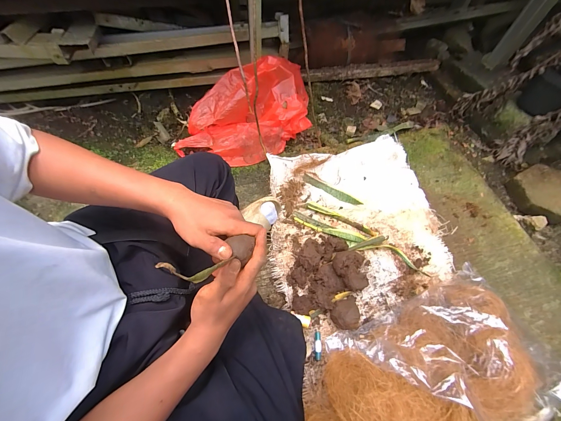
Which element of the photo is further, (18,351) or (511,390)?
(511,390)

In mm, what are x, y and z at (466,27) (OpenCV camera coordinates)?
(954, -940, 1273)

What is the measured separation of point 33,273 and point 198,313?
6.68 inches

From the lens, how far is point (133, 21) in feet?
2.630

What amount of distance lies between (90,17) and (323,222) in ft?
3.075

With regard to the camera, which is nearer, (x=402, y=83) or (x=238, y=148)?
(x=238, y=148)

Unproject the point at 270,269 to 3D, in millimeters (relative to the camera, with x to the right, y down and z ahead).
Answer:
(-29, 164, 685)

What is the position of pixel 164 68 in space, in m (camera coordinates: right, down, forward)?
(-0.416, -0.506, 0.886)

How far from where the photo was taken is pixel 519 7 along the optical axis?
4.089 ft

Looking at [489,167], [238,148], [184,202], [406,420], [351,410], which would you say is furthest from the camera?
[489,167]

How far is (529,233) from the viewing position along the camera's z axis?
814 mm

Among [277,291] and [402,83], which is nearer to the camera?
[277,291]

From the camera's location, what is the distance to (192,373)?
12.15 inches

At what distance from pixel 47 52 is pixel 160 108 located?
33.6cm

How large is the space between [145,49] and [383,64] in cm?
100.9

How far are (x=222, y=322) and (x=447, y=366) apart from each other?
0.471m

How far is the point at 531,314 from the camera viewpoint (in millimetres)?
650

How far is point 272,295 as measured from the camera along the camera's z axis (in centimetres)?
65.6

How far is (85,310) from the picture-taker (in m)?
0.317

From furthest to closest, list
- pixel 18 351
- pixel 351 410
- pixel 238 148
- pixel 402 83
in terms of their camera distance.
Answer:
pixel 402 83 → pixel 238 148 → pixel 351 410 → pixel 18 351

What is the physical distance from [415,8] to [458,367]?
2.000 meters

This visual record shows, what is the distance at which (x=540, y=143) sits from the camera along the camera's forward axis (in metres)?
0.994

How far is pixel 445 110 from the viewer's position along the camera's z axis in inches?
44.60
